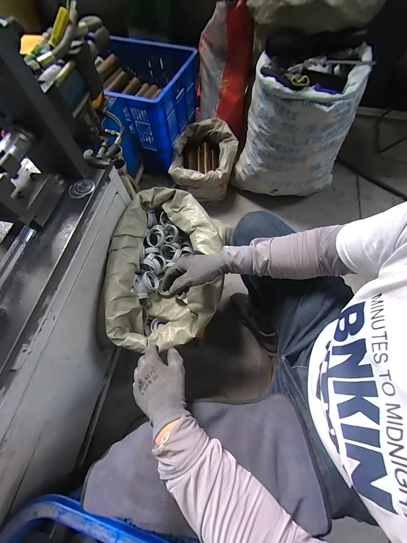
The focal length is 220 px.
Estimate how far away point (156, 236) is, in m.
0.696
